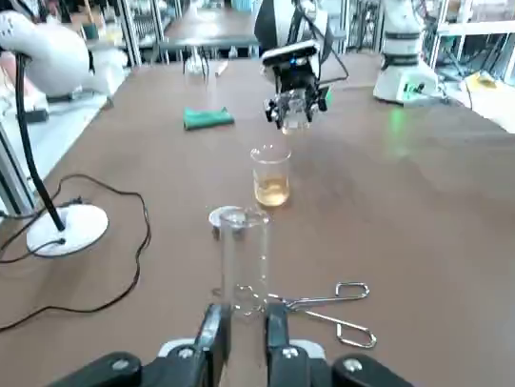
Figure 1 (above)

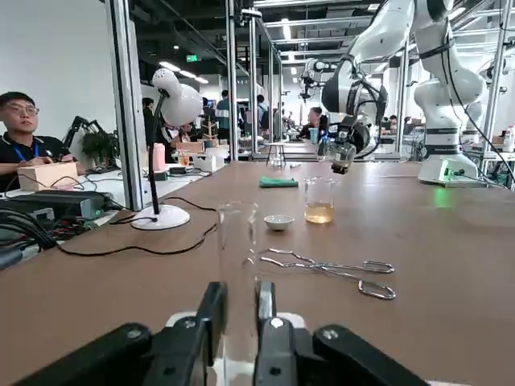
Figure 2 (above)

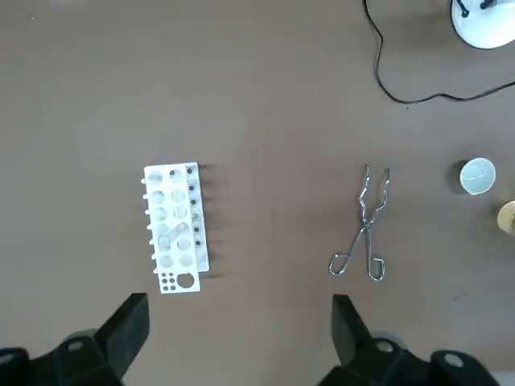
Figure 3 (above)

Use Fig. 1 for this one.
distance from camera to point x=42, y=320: 51.7 cm
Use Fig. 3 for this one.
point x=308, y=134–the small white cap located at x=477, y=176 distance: 32.3 cm
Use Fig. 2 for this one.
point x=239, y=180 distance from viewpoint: 133.0 cm
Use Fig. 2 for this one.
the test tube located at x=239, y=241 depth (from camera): 13.7 cm
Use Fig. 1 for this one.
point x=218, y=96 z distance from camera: 132.4 cm
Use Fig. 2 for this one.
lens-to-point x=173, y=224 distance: 72.9 cm
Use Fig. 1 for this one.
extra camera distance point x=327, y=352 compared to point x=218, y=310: 30.6 cm
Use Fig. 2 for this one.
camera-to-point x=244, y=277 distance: 13.9 cm
